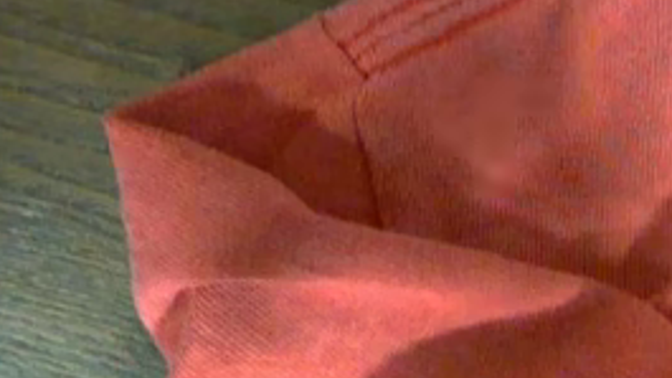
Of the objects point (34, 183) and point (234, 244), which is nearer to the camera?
point (234, 244)

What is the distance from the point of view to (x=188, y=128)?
13.5cm

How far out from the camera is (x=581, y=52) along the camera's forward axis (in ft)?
0.42

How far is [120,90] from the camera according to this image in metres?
0.14

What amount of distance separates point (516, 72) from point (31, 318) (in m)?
0.09

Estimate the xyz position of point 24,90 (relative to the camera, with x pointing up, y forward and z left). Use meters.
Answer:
(0.017, 0.146, 0.052)

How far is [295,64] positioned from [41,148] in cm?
4.6

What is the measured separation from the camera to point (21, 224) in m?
0.15

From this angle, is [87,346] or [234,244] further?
[87,346]

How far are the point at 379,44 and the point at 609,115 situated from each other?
3.9 centimetres

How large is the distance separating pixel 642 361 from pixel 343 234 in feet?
0.16

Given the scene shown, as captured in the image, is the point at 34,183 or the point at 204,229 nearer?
the point at 204,229

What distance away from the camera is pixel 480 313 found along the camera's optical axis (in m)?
0.12

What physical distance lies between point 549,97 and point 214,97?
0.05m

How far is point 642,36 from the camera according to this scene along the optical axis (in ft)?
0.41

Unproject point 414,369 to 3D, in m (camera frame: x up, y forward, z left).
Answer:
(-0.027, 0.125, -0.012)

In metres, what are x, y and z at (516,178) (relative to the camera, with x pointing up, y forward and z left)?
(0.002, 0.132, -0.030)

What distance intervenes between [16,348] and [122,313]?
0.064ft

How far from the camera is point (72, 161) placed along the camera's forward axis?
14.5 cm

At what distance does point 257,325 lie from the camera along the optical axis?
0.412ft

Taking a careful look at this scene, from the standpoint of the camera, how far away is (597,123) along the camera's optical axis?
12.8cm
